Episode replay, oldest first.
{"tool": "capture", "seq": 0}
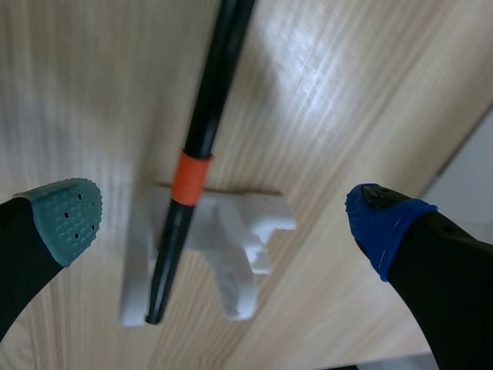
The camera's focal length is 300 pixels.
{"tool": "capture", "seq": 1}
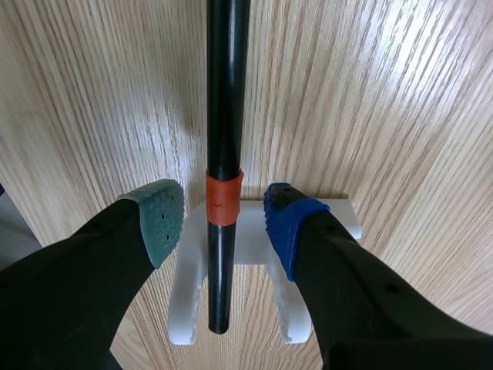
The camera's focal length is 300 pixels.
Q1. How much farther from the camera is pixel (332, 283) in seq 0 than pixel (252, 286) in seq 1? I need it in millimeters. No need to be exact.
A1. 48mm

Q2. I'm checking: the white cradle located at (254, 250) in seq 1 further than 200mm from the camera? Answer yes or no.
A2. no

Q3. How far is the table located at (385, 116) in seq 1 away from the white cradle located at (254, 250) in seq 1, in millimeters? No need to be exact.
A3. 85mm

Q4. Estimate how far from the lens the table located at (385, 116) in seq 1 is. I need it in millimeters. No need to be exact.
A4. 123mm

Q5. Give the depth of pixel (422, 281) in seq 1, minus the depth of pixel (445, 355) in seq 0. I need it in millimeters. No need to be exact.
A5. 141mm

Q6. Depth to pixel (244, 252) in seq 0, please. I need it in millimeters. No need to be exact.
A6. 148mm

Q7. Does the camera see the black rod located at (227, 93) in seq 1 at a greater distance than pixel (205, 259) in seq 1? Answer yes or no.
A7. no

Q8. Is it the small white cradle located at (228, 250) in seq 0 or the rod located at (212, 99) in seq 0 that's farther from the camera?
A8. the small white cradle

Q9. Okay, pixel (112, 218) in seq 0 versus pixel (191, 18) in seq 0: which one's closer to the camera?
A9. pixel (191, 18) in seq 0

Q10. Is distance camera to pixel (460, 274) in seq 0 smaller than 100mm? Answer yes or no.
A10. yes

